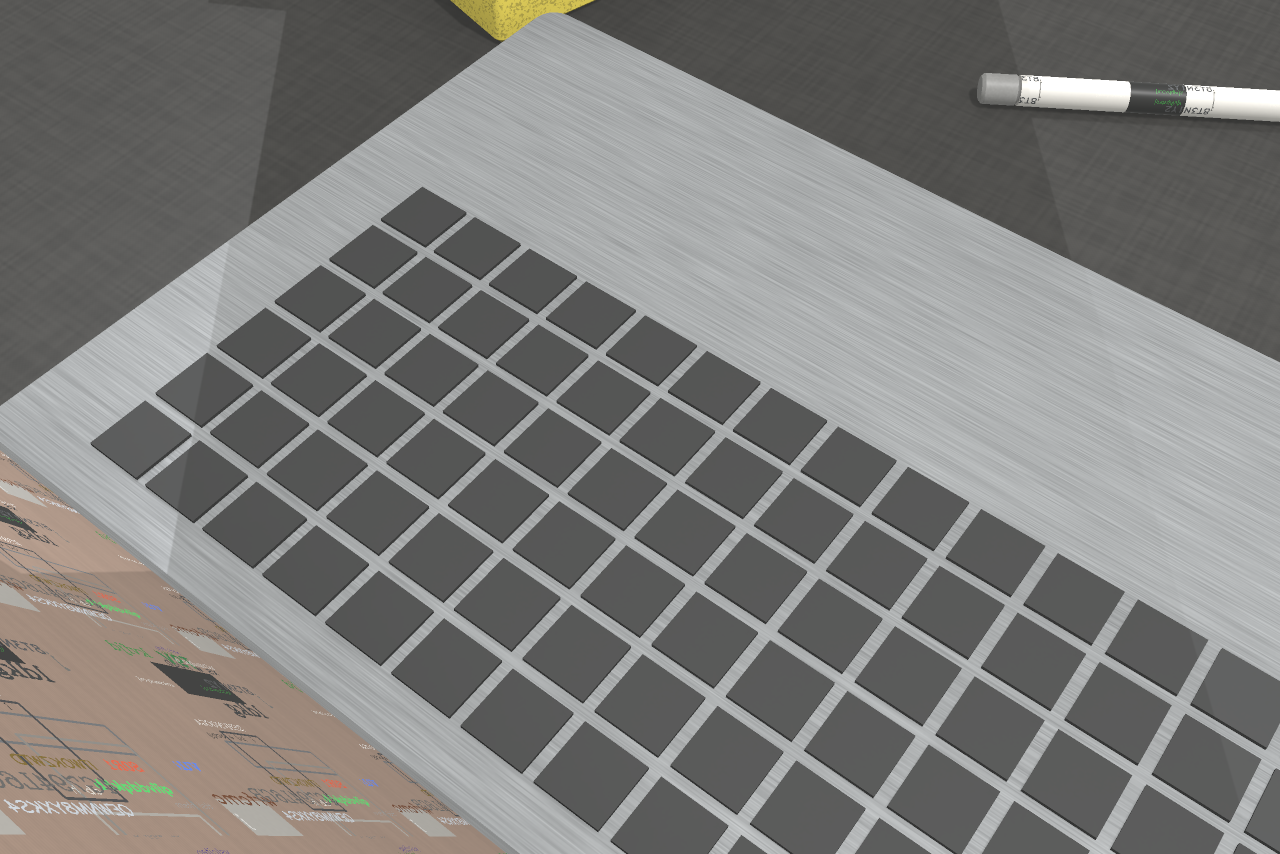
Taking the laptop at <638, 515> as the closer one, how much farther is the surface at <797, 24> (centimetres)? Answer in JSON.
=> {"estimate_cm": 13.3}
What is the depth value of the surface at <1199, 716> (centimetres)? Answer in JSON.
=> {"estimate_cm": 27.1}
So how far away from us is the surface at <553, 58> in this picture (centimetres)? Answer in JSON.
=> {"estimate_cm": 39.8}
